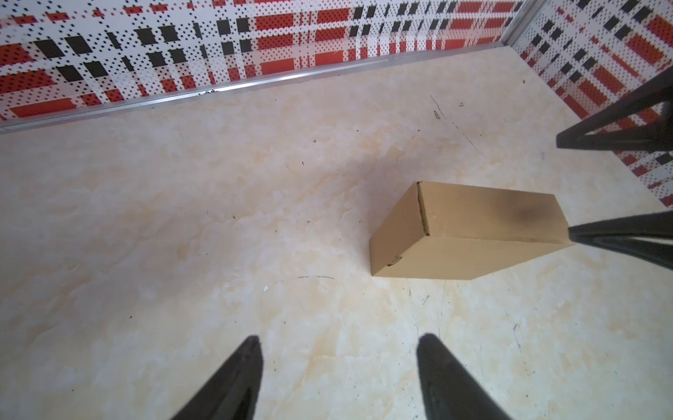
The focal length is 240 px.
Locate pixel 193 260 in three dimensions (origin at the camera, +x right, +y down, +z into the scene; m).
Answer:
(-0.177, 0.058, 0.307)

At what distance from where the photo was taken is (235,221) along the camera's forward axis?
0.34 metres

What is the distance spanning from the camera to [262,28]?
43.0 cm

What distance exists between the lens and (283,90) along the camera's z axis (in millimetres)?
453

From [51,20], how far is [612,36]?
1003mm

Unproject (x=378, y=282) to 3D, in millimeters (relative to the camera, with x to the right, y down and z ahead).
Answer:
(58, 92, 333)

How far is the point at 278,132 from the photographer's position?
1.347 feet

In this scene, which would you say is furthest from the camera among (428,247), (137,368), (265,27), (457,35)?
(457,35)

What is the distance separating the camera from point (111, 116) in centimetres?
37.1

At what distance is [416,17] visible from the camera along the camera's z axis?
54.8cm

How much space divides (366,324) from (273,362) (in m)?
0.12

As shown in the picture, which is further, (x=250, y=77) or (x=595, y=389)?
(x=250, y=77)

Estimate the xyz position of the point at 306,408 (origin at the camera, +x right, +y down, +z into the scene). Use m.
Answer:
(-0.032, 0.199, 0.264)

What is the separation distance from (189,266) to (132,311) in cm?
6.7

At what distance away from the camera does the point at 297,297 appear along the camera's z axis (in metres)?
0.31

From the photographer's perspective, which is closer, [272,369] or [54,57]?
[272,369]

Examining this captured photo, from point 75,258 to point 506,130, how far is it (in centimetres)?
72.7

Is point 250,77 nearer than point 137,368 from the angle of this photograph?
No

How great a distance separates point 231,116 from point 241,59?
0.412 ft

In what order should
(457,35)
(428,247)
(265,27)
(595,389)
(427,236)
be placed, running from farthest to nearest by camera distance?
(457,35)
(265,27)
(595,389)
(428,247)
(427,236)

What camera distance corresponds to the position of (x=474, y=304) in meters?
0.34

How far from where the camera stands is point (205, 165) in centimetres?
36.3

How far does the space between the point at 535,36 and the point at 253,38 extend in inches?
29.12
